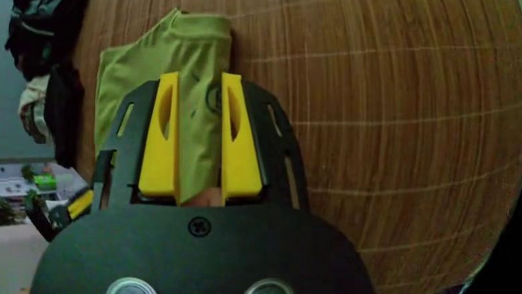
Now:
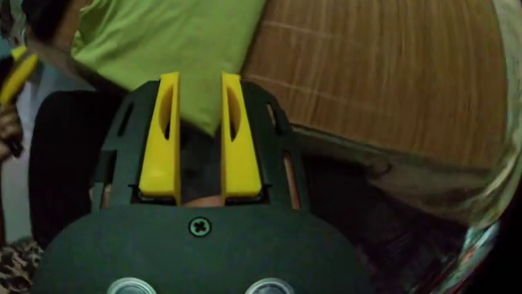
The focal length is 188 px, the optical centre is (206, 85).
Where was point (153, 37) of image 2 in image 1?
hidden
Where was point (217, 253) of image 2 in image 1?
on the gripper
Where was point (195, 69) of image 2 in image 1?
hidden
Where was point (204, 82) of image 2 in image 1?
hidden
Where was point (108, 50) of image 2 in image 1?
hidden
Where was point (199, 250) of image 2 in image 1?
on the gripper
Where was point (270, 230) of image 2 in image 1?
on the gripper
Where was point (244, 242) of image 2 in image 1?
on the gripper
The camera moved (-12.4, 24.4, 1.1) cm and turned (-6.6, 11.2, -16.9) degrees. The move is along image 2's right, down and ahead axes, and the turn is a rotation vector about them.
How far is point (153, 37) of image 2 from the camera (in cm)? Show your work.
Match in image 1: hidden, so can't triangulate
Estimated depth ≈ 29.8 cm
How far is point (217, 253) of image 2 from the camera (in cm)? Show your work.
Match in image 1: it moves with the camera, so can't triangulate
Estimated depth ≈ 4.0 cm
